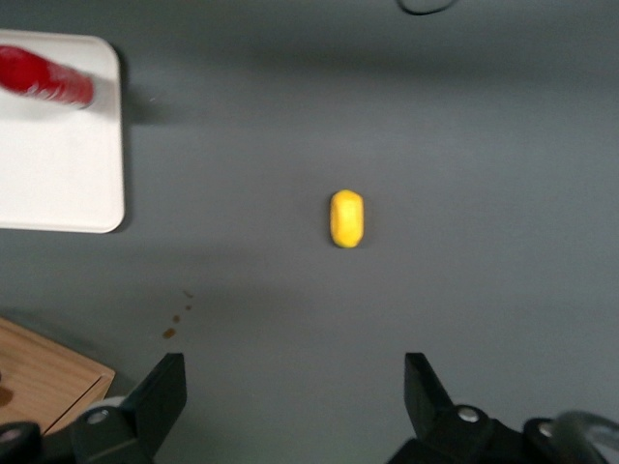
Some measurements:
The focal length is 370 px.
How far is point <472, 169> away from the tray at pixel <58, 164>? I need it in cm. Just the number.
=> 60.5
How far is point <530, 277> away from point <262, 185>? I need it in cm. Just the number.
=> 44.3
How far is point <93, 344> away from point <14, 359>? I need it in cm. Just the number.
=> 9.9
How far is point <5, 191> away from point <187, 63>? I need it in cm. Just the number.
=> 32.7
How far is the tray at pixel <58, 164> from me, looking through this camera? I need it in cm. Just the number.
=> 53.3
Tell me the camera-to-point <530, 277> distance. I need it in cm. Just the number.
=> 58.6
